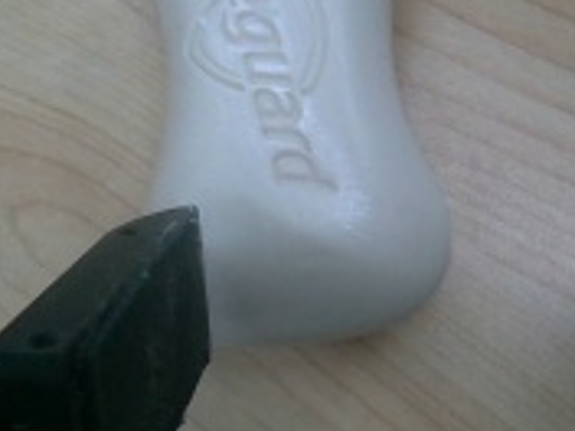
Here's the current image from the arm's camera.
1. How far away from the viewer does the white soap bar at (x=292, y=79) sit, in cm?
Approx. 11.3 cm
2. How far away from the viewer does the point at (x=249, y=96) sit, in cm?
Approx. 11.3 cm
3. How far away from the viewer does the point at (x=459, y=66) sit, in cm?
Approx. 14.0 cm
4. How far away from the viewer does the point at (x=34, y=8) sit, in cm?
Approx. 16.1 cm
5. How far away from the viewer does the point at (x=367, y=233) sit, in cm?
Approx. 10.8 cm
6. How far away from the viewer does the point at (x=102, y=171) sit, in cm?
Approx. 14.9 cm
